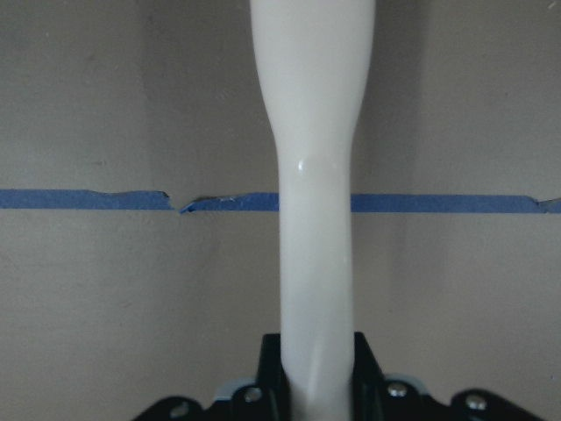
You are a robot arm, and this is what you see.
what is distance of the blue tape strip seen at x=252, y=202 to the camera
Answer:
204 mm
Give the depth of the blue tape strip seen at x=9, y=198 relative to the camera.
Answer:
197 mm
